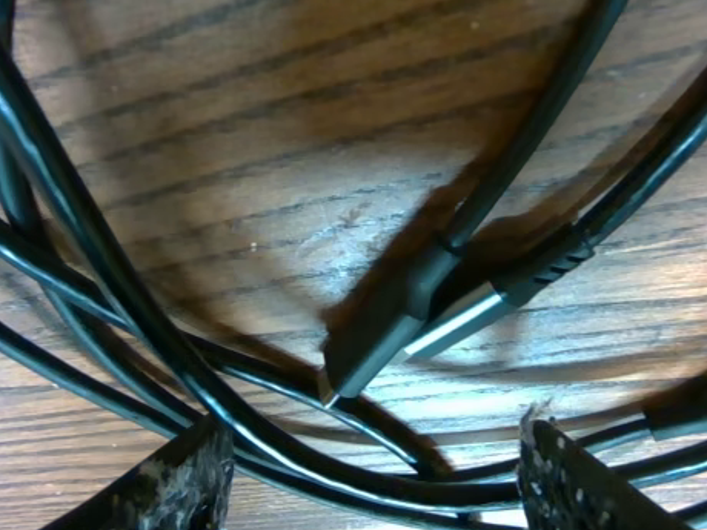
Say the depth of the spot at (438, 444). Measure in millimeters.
118

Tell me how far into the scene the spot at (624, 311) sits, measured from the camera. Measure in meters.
0.093

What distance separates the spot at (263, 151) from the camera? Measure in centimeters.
8.0

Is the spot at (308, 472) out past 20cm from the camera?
No.

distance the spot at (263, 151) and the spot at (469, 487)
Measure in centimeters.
9.2

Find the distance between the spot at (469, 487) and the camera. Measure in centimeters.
11.8

